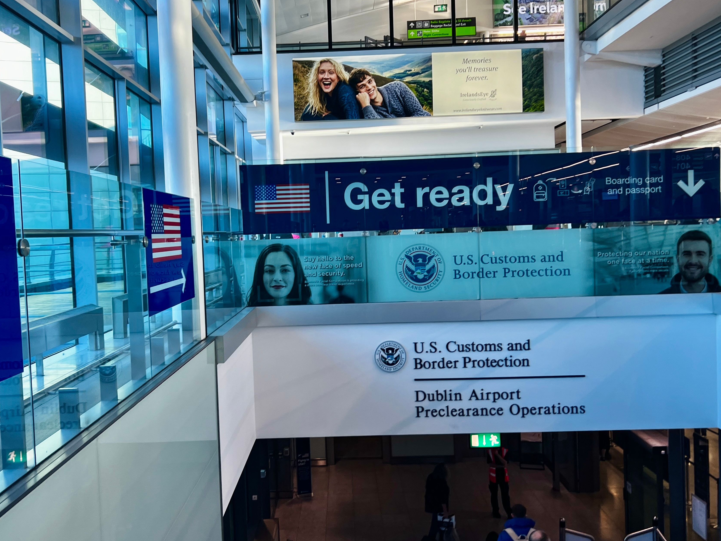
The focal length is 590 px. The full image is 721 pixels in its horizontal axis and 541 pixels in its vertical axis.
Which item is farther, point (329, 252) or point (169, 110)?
point (329, 252)

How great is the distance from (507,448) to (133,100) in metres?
10.7

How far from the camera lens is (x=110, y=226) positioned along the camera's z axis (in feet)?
8.90

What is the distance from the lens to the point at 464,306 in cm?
642

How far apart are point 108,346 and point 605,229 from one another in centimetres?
550

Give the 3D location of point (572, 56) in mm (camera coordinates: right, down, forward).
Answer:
(4480, -4545, 12651)

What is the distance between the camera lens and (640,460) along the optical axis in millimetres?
10663

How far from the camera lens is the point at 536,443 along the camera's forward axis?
43.7ft

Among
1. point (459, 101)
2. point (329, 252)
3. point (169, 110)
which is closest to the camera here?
point (169, 110)

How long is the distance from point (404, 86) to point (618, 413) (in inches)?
390

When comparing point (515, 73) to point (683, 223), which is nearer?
point (683, 223)

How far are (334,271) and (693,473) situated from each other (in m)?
7.70

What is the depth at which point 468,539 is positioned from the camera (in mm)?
9833

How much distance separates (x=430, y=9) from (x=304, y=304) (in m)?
12.7

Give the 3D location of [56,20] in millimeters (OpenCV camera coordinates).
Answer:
(-2766, -2272, 5216)

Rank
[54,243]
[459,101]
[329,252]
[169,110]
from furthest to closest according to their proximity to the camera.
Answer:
1. [459,101]
2. [329,252]
3. [169,110]
4. [54,243]

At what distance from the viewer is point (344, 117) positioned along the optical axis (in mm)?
14285

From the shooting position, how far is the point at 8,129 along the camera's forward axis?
451 cm

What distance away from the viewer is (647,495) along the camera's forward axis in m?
10.3

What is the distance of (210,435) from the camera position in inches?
169

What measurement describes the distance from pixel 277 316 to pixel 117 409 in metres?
3.79

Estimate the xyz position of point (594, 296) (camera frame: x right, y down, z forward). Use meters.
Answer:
(2.51, 0.28, 6.51)
